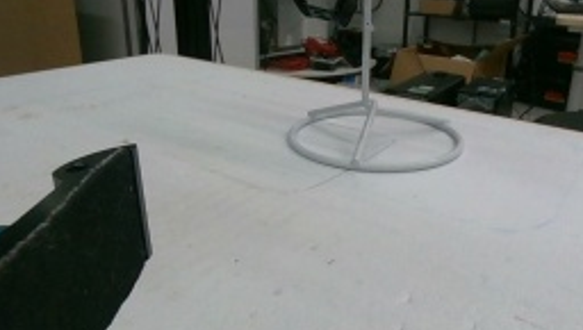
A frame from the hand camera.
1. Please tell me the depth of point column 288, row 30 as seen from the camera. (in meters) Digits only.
3.171
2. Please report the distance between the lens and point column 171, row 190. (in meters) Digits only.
0.312
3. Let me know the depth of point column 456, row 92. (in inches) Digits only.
69.7
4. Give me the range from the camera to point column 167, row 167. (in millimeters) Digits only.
345
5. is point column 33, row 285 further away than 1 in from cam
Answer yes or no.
Yes.
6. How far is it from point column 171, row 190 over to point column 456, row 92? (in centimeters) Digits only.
163.3
